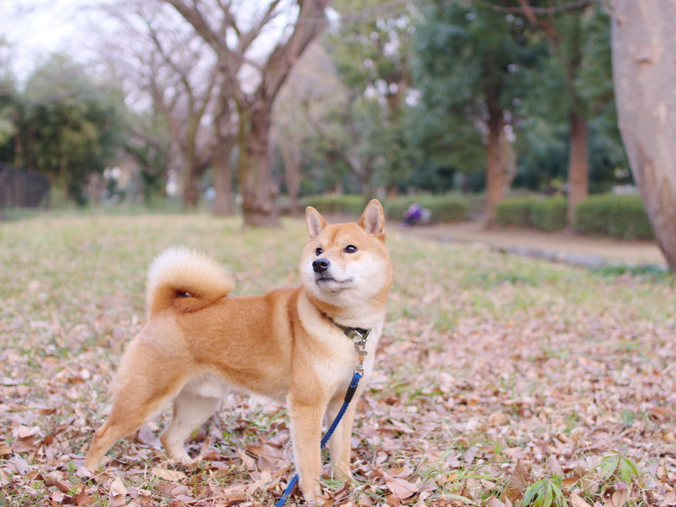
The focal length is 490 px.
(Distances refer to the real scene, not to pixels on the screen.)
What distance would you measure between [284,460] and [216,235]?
27.3ft

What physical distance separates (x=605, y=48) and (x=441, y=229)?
11.7 meters

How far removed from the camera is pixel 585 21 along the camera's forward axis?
40.1 feet

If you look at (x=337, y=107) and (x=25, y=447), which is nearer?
(x=25, y=447)

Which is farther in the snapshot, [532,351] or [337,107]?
[337,107]

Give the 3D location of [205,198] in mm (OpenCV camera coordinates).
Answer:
(-10153, -4225, 37878)

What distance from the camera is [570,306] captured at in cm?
572

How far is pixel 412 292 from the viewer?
20.4 ft

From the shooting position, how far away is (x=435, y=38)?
17.5 metres

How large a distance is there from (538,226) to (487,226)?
2.69 metres

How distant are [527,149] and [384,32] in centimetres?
1086

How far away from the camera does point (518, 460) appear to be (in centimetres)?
252

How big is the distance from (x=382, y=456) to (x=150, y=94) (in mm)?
23666

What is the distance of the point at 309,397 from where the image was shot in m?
2.30

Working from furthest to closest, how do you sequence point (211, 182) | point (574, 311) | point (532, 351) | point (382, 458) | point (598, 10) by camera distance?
point (211, 182)
point (598, 10)
point (574, 311)
point (532, 351)
point (382, 458)

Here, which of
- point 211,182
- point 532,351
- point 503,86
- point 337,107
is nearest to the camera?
point 532,351

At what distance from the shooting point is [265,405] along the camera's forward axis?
11.2ft

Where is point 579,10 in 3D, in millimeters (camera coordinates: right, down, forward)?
(6489, -6526, 12998)

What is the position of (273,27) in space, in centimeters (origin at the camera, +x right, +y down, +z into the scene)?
(-152, -533, 1159)

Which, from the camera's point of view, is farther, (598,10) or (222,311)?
(598,10)

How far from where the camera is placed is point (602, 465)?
244 centimetres

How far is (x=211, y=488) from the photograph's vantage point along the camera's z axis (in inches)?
97.3

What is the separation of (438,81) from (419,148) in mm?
4227
